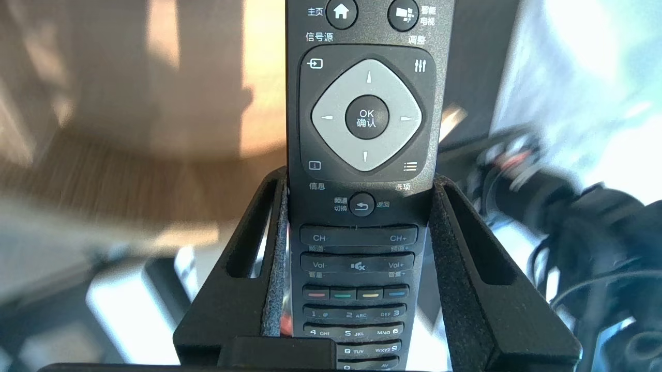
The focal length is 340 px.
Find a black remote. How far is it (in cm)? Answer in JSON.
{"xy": [366, 44], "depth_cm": 9.6}
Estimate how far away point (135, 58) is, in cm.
25.3
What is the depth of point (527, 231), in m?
0.405
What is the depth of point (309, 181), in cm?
10.9
